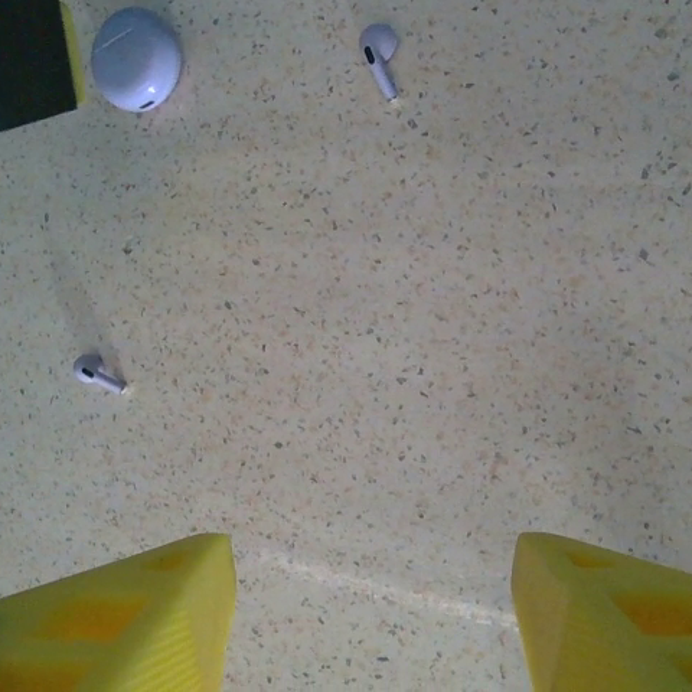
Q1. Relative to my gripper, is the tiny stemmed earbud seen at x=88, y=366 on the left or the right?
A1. Left

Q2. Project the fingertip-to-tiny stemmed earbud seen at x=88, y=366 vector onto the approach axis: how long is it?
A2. 0.200 meters

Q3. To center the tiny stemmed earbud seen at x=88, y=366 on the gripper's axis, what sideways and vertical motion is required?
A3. 0.151 meters to the left, 0.069 meters down

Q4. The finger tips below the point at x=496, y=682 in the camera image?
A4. No

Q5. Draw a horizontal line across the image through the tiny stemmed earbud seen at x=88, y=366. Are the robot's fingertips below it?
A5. Yes

